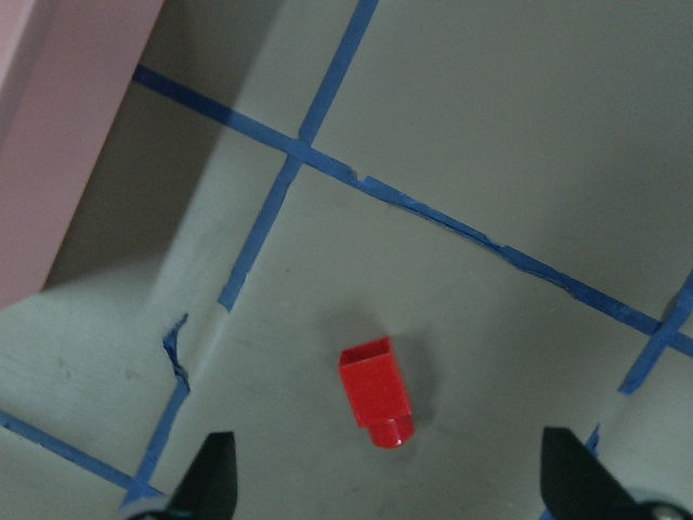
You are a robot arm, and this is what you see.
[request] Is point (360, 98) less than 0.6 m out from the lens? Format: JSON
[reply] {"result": true}
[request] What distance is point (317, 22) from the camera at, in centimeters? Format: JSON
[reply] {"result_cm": 27.6}
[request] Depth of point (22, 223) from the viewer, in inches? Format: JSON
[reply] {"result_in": 9.9}
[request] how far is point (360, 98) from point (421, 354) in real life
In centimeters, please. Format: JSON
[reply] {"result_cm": 15.4}
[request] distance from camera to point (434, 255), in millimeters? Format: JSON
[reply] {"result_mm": 291}
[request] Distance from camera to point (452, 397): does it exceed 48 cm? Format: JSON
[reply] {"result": false}
